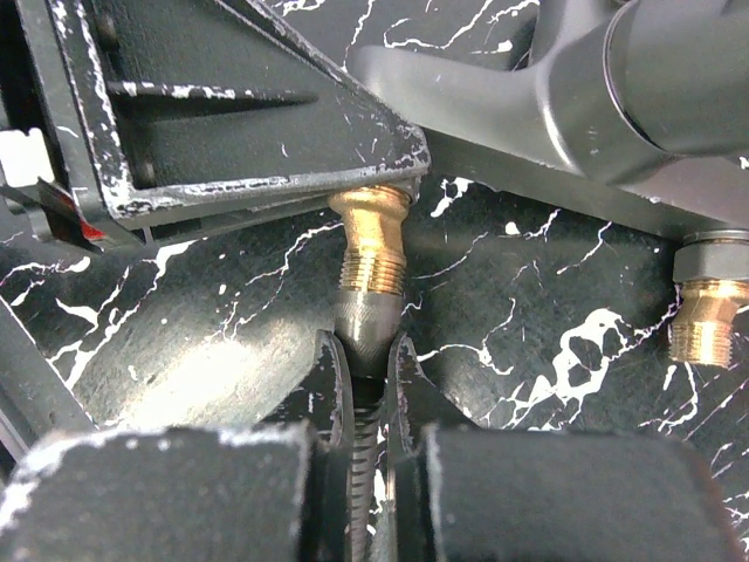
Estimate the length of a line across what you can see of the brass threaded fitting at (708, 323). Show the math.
Physical span ~ 3.2 cm
Opposite edges: (702, 363), (715, 280)
Span in pixels = sqrt((715 - 702)**2 + (363 - 280)**2) = 84 px
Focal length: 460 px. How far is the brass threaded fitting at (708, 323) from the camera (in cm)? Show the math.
Distance = focal length * physical span / span in pixels = 460 * 3.2 / 84 = 17.5 cm
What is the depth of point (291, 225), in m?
0.210
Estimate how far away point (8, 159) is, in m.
0.075
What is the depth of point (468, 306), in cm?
20.1
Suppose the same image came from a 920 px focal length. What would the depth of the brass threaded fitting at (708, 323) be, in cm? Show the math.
Distance = focal length * physical span / span in pixels = 920 * 3.2 / 84 = 35.0 cm
